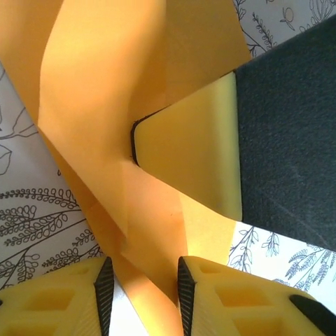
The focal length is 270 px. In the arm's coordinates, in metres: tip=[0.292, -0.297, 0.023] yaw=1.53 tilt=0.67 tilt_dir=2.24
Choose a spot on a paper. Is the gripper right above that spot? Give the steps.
Paper: pixel (104, 105)
Going straight down, the gripper lands at: (137, 262)
Gap right in the image ≈ -0.012 m
Gap up in the image ≈ 0.056 m
Image right, in the arm's axes = (cos(yaw), sin(yaw)) = (cos(1.53), sin(1.53)) = (0.041, 0.999)
Image up, in the arm's axes = (-sin(yaw), cos(yaw)) = (-0.999, 0.041)
Move = gap right · image right + gap up · image up = -0.012 · (0.041, 0.999) + 0.056 · (-0.999, 0.041) = (-0.056, -0.010) m
Target = tip + move = (0.292, -0.297) + (-0.056, -0.010) = (0.236, -0.307) m
Distance to move = √((-0.056)² + (-0.010)²) = 0.057 m
Lined up (within 0.02 m)? 0.057 ≥ 0.02, so no
